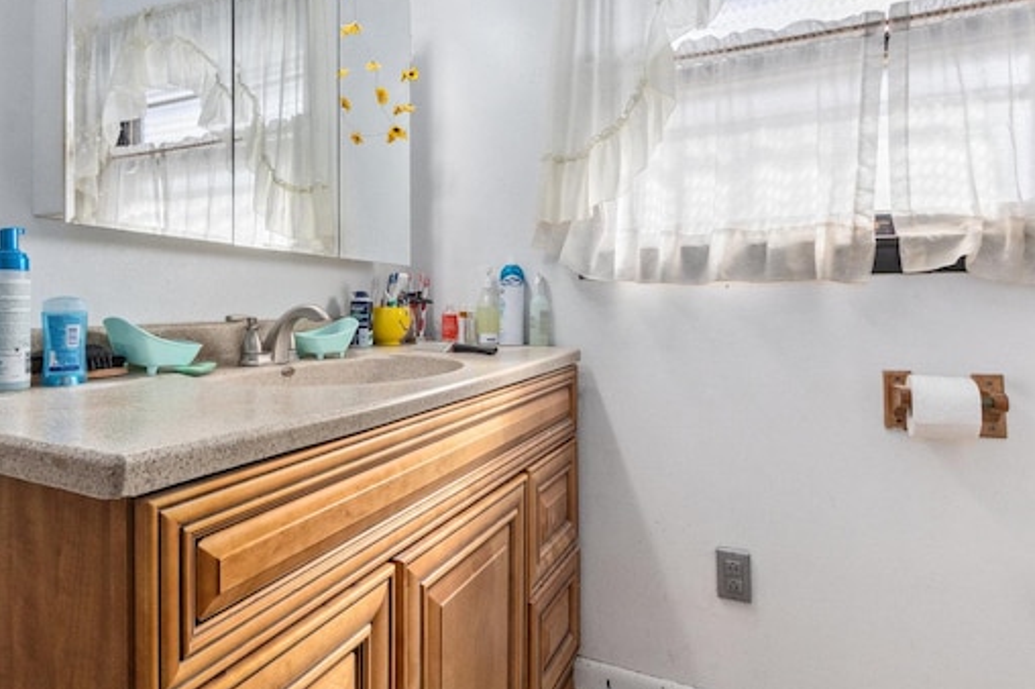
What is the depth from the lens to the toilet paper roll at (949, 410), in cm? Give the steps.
Edge pixels: (907, 416), (983, 416)
True size across the line of sight ≈ 14.0 cm
Size in pixels = 983 − 907 = 76 px
Focal length ≈ 600 px
Depth = focal length × true size / size in pixels = 600 × 14.0 / 76 = 110.5 cm
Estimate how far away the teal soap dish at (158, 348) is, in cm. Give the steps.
Edge pixels: (103, 323), (199, 355)
True size across the line of sight ≈ 16.2 cm
Size in pixels = √((199 − 103)² + (355 − 323)²) = 101 px
Depth = focal length × true size / size in pixels = 600 × 16.2 / 101 = 96.2 cm
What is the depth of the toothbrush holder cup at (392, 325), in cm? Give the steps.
Edge pixels: (392, 305), (392, 346)
True size across the line of sight ≈ 10.4 cm
Size in pixels = 346 − 305 = 41 px
Depth = focal length × true size / size in pixels = 600 × 10.4 / 41 = 152.2 cm
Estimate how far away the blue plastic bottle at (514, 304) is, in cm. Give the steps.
Edge pixels: (512, 263), (512, 345)
True size across the line of sight ≈ 21.3 cm
Size in pixels = 345 − 263 = 82 px
Depth = focal length × true size / size in pixels = 600 × 21.3 / 82 = 155.9 cm
